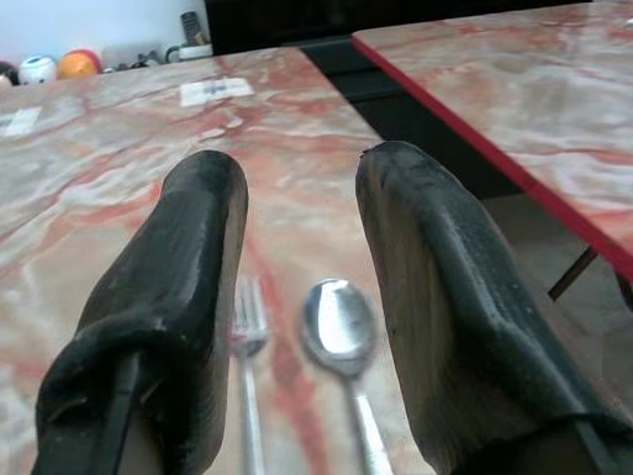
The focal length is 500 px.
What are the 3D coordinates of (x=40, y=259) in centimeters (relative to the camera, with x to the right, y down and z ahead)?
(-21.6, 1.8, 37.7)

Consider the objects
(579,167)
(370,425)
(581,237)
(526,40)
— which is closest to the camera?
(370,425)

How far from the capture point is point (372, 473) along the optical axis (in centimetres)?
22.7

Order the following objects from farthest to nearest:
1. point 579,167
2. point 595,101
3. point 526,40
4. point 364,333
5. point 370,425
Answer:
point 526,40 > point 595,101 > point 579,167 > point 364,333 > point 370,425

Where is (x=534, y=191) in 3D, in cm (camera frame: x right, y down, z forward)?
(17.9, -3.8, 42.3)

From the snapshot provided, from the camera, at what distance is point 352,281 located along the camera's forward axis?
337 millimetres

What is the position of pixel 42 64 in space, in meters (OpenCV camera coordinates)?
(-0.725, -0.456, 1.257)

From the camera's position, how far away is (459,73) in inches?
26.11

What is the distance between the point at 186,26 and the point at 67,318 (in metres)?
1.24

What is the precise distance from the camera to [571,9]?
942mm

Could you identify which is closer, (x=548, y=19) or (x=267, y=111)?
(x=267, y=111)

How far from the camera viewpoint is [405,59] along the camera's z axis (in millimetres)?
741

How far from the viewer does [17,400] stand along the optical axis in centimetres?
26.6

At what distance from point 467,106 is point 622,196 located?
215mm

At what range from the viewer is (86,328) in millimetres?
67

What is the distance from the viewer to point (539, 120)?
51.6cm

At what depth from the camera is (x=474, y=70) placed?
26.34 inches

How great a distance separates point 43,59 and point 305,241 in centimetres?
122.7

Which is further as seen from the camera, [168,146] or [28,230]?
[168,146]

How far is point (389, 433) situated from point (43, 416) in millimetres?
204

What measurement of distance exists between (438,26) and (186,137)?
0.56 m

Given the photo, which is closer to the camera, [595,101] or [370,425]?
[370,425]

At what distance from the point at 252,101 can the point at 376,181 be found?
23.88 inches
